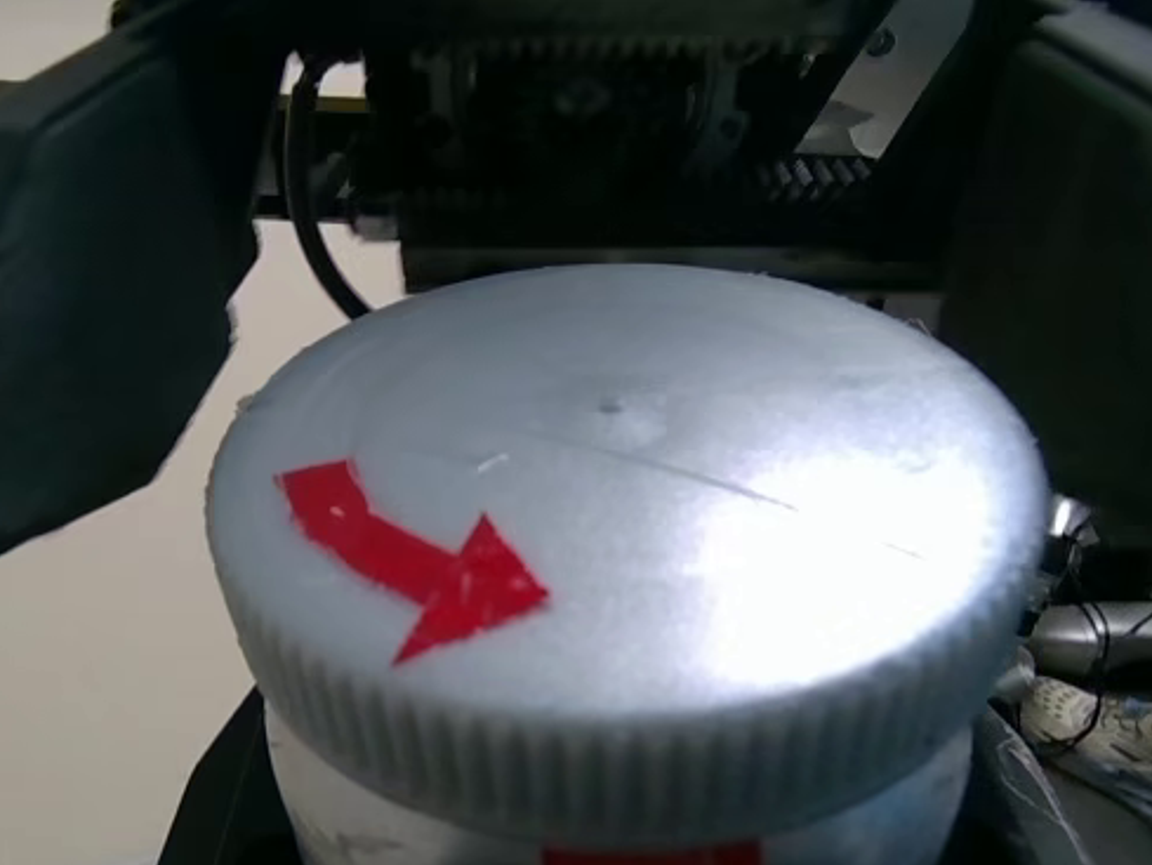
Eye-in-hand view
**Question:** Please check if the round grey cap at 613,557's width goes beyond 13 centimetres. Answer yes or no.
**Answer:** no

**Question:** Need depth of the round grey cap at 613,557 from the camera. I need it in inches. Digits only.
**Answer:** 2.4

